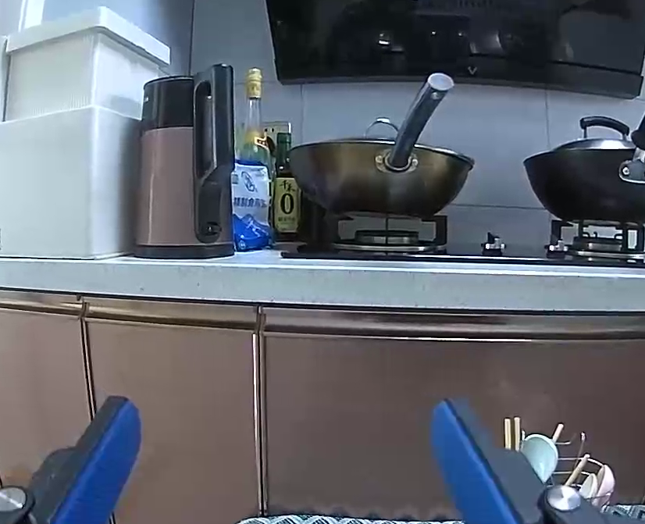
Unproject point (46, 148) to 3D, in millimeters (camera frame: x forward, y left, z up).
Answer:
(585, 387, 163)

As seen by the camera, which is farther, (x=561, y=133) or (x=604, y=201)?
(x=561, y=133)

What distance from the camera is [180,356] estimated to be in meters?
0.58

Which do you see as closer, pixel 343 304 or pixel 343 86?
pixel 343 304

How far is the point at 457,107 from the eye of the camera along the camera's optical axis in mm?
1045

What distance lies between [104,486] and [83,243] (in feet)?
1.90

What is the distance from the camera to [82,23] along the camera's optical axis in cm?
56.5

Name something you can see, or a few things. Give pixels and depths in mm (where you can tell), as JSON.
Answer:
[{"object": "holder", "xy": [579, 468]}, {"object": "counter", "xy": [450, 274], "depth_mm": 526}]

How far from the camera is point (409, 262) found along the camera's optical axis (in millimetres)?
590

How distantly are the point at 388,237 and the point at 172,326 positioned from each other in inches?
15.98

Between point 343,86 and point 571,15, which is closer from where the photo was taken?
point 571,15

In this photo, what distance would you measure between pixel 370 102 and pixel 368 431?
2.525 ft

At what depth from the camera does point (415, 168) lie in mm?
689

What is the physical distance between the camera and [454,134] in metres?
1.05

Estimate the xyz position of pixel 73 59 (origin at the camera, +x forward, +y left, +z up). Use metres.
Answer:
(0.581, 0.353, 0.296)

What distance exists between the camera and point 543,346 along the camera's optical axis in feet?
1.72

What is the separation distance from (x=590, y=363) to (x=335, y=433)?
332mm

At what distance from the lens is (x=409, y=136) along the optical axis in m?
0.59
